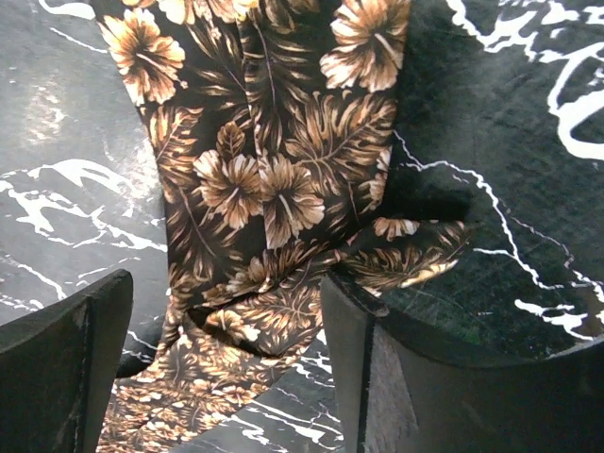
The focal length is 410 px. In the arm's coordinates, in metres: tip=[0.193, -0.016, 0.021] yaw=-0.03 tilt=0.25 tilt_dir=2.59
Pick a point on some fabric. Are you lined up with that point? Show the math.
Fabric: at (260, 77)
Going straight down, the gripper lands at: (225, 277)
Gap right in the image ≈ 0.010 m
Gap up in the image ≈ 0.071 m
Image right, in the arm's axes = (cos(yaw), sin(yaw)) = (cos(-0.03), sin(-0.03)) = (1.000, -0.030)
Image up, in the arm's axes = (-sin(yaw), cos(yaw)) = (0.030, 1.000)
Move = gap right × image right + gap up × image up = 0.010 × (1.000, -0.030) + 0.071 × (0.030, 1.000) = (0.012, 0.071) m
Goal = tip + move = (0.193, -0.016) + (0.012, 0.071) = (0.205, 0.055) m
Length of the move = √(0.012² + 0.071²) = 0.072 m
Lined up (within 0.02 m)? 0.072 ≥ 0.02, so no
